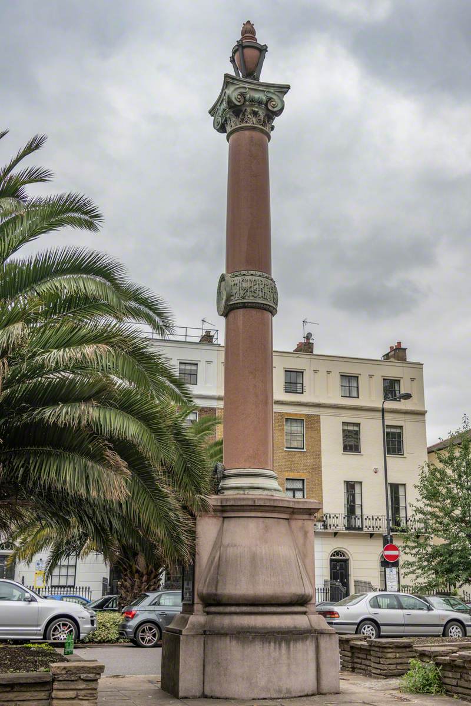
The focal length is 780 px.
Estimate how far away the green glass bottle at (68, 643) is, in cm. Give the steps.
Edge pixels: (71, 631), (67, 655)
True span ≈ 34.4 cm
Span in pixels = √((71 - 67)² + (655 - 631)²) = 24 px
Distance from the camera = focal length · true span / span in pixels = 780 · 34.4 / 24 = 1118.0 cm
